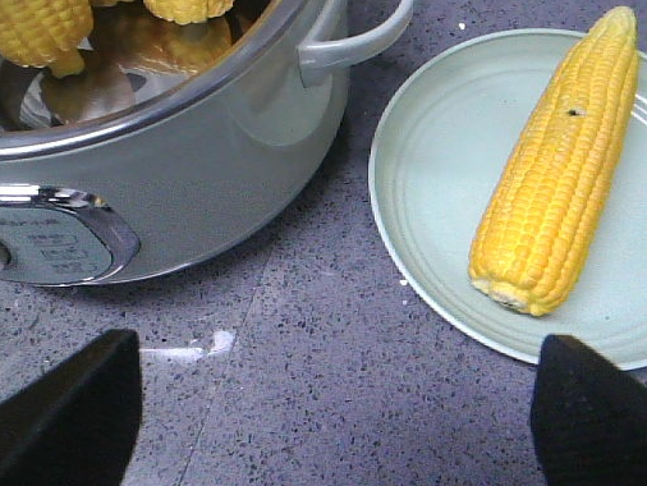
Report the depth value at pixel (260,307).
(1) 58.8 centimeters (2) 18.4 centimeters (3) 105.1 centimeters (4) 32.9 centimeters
4
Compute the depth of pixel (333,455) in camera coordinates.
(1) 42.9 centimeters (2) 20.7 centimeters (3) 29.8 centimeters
3
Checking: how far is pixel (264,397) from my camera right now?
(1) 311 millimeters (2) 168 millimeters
1
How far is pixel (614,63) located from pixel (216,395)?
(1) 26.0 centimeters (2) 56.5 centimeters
1
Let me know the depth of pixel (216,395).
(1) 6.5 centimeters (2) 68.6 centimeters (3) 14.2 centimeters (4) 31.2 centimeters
4
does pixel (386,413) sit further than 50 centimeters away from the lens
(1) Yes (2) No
2
